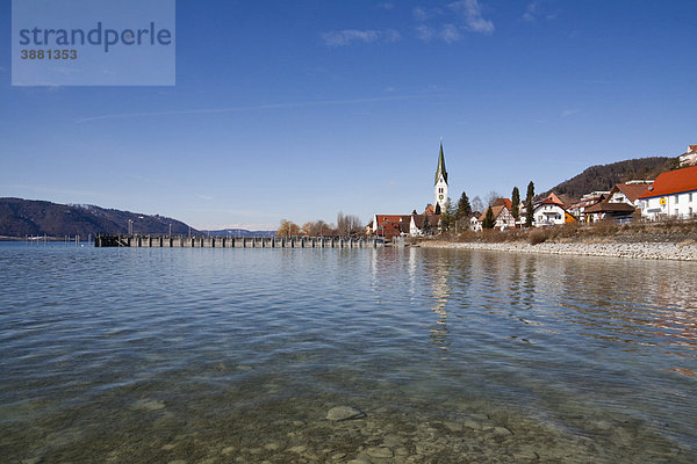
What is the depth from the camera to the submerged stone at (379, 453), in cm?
498.4
